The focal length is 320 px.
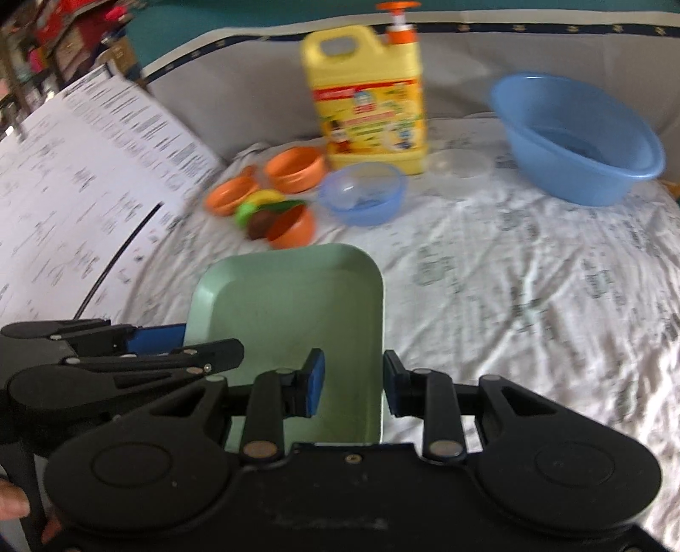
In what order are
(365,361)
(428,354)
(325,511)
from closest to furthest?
1. (325,511)
2. (365,361)
3. (428,354)

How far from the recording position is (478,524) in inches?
1.41

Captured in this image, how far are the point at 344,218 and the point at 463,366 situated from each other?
216 mm

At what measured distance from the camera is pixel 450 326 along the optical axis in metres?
0.28

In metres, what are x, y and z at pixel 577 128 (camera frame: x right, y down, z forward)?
(0.389, -0.263, 0.395)

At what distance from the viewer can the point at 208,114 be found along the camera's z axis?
589 mm

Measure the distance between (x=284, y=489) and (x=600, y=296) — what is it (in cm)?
34.2

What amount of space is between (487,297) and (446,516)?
27.8 centimetres

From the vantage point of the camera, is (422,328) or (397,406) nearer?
(397,406)

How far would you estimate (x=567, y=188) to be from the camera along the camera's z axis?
12.65 inches

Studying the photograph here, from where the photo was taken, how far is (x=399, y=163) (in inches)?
16.63

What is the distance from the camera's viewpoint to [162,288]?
0.40 m

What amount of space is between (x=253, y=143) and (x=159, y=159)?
0.21 meters

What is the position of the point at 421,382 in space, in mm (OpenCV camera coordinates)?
(23, 34, 98)

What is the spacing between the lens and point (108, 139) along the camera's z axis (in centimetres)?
46.2

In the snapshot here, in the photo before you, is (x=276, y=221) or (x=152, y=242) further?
(x=152, y=242)

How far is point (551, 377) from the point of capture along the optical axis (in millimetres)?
222

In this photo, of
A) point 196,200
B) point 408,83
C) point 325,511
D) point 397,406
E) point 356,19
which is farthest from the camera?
point 196,200

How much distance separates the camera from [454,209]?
0.37 meters

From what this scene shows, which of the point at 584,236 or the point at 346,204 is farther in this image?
the point at 346,204

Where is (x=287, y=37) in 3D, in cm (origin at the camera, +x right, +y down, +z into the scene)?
(-11.9, -45.1, 45.0)

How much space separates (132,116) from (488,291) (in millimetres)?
772

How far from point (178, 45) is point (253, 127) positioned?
0.29 metres
